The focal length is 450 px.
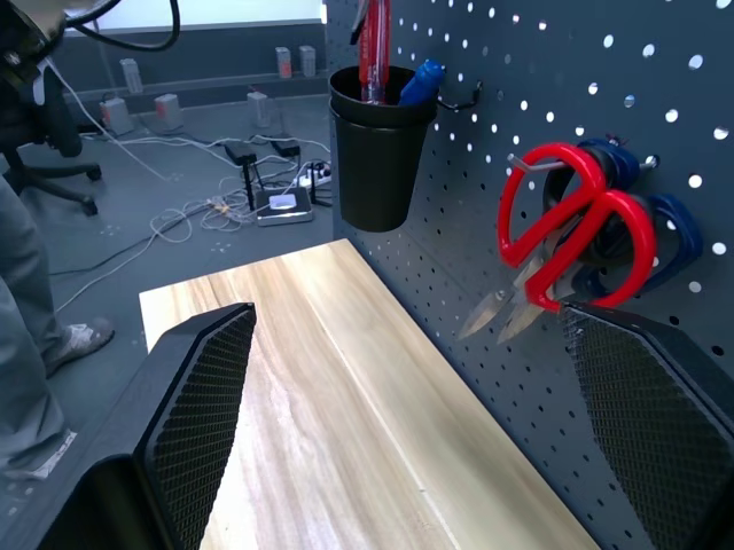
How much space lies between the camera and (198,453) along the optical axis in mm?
71

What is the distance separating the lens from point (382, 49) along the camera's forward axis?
30.8 cm

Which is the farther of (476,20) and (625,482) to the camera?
(476,20)

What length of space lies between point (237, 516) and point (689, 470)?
1.215ft

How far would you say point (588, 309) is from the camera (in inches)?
3.82

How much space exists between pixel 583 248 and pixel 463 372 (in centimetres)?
27.4

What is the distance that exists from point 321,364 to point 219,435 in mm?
413

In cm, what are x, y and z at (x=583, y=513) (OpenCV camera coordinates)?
(17.6, 19.0, 35.5)

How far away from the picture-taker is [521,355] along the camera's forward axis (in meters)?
0.37

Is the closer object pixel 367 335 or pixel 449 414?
pixel 449 414

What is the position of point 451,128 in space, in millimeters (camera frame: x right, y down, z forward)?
(73, -117, 363)

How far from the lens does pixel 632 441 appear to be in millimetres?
79

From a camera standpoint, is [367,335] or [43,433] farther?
[43,433]

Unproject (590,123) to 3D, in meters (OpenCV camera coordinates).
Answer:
(0.126, -0.083, 0.247)

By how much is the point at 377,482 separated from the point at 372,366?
0.13 metres

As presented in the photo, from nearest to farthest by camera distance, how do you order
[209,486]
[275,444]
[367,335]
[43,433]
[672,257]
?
[209,486], [672,257], [275,444], [367,335], [43,433]

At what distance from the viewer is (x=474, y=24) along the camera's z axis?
12.14 inches

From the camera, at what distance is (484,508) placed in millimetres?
369

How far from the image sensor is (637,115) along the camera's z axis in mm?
221

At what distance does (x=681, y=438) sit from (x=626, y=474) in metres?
0.02

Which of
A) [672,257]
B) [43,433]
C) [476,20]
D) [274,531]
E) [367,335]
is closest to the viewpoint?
[672,257]

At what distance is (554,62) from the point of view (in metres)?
0.26

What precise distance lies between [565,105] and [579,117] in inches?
0.46
